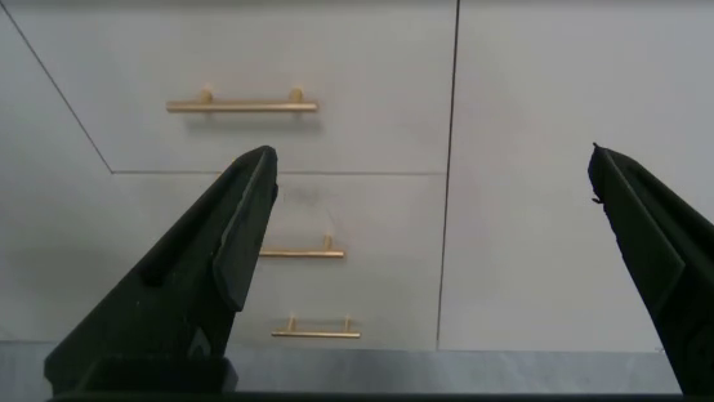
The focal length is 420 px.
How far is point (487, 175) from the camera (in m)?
0.470
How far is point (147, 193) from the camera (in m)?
0.509
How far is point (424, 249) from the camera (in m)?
0.558
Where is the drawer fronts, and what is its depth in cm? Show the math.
Position in the image: (240, 80)
Edge pixels: (57, 83), (447, 77)
Size in pixels = √((447 - 57)² + (83 - 77)²) = 390 px
Physical size ≈ 37.6 cm
Distance = focal length · physical size / size in pixels = 420 · 37.6 / 390 = 40.5 cm
